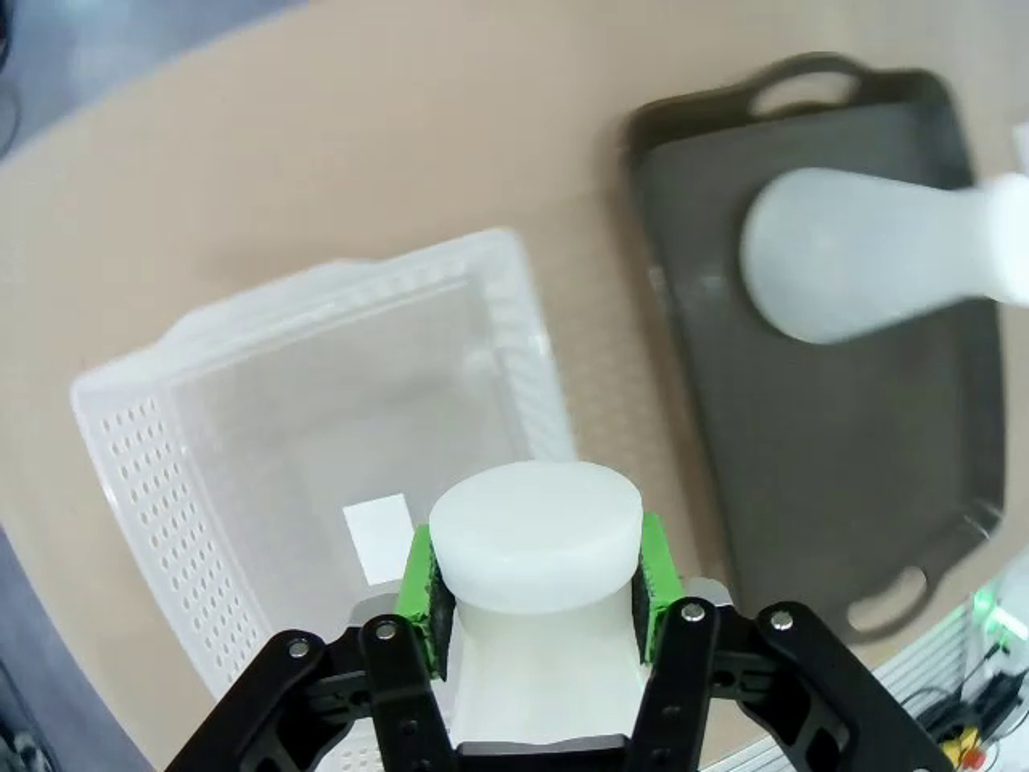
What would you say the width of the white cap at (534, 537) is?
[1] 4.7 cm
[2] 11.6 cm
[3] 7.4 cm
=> 1
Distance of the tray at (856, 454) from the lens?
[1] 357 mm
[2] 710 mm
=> 1
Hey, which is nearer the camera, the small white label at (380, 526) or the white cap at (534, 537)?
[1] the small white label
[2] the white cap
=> 2
